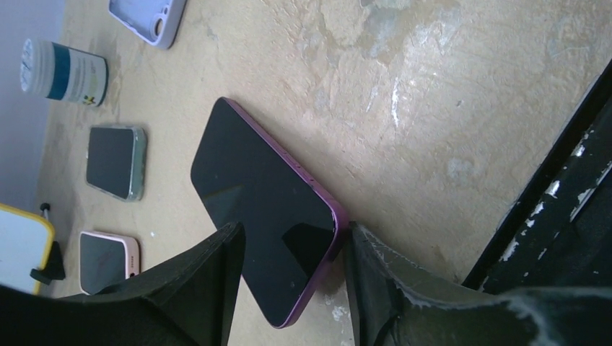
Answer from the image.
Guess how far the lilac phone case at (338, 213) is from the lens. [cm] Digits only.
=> 14.3
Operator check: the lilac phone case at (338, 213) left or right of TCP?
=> right
